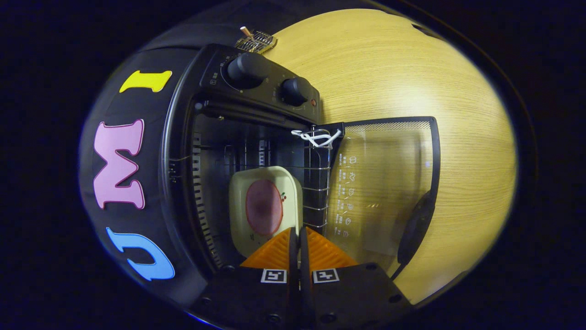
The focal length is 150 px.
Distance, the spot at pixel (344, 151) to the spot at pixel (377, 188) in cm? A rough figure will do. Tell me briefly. Straight line: 7 centimetres.
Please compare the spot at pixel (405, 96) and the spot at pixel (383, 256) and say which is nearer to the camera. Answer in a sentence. Pretty sure it's the spot at pixel (405, 96).
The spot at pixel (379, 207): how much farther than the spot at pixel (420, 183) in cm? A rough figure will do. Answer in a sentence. Depth difference is 3 centimetres.
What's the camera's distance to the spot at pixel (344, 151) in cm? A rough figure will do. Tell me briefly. 20 centimetres.
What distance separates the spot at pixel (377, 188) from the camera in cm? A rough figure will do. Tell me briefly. About 17 centimetres.
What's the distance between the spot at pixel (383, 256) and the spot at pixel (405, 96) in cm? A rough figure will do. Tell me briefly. Approximately 27 centimetres.
